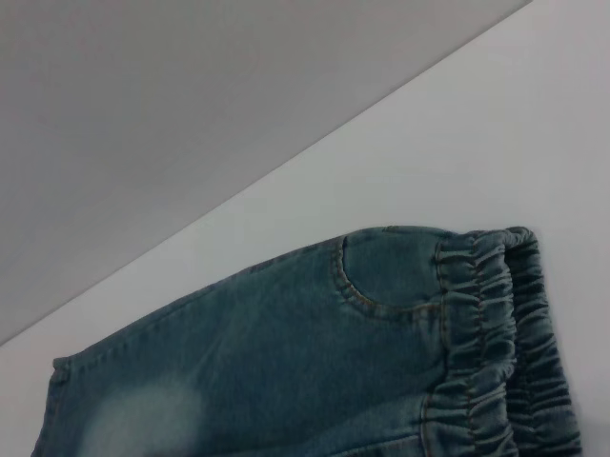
camera-to-waist seen at column 496, row 343 distance: 30 cm
range the waist seen at column 496, row 343 to the point at column 431, row 97: 20 cm
viewer distance to the point at column 431, row 97: 43 cm
